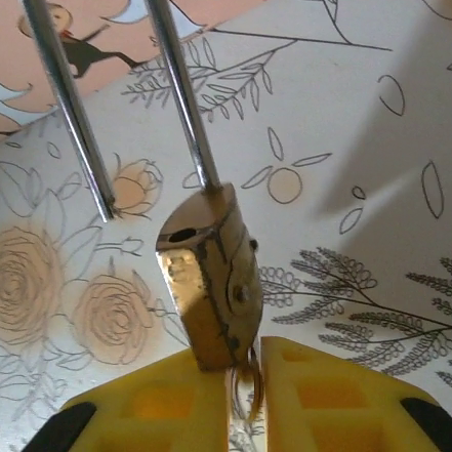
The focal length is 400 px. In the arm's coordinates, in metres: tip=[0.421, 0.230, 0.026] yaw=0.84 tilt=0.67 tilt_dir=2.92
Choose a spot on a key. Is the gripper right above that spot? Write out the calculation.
Key: pixel (253, 382)
Spot straight below the gripper: (245, 358)
Error right in the image ≈ 0.003 m
Error up in the image ≈ -0.004 m
Image right, in the arm's axes = (cos(yaw), sin(yaw)) = (cos(0.84), sin(0.84)) = (0.667, 0.745)
Image up, in the arm's axes = (-sin(yaw), cos(yaw)) = (-0.745, 0.667)
Move = error right × image right + error up × image up = 0.003 × (0.667, 0.745) + (-0.004) × (-0.745, 0.667) = (0.005, 0.000) m
Target = tip + move = (0.421, 0.230) + (0.005, 0.000) = (0.426, 0.230) m
Distance to move = √(0.005² + 0.000²) = 0.005 m
Lined up (within 0.02 m)? 0.005 < 0.02, so yes
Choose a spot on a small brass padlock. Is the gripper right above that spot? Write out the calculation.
Small brass padlock: pixel (212, 279)
Spot straight below the gripper: (245, 358)
Error right in the image ≈ 0.005 m (measured in the arm's xy plane; from this camera angle, the point appears left of the landing spot)
Error up in the image ≈ 0.020 m
Image right, in the arm's axes = (cos(yaw), sin(yaw)) = (cos(0.84), sin(0.84)) = (0.667, 0.745)
Image up, in the arm's axes = (-sin(yaw), cos(yaw)) = (-0.745, 0.667)
Move = error right × image right + error up × image up = 0.005 × (0.667, 0.745) + 0.020 × (-0.745, 0.667) = (-0.012, 0.017) m
Target = tip + move = (0.421, 0.230) + (-0.012, 0.017) = (0.409, 0.247) m
Distance to move = √((-0.012)² + 0.017²) = 0.021 m
Lined up (within 0.02 m)? 0.021 ≥ 0.02, so no
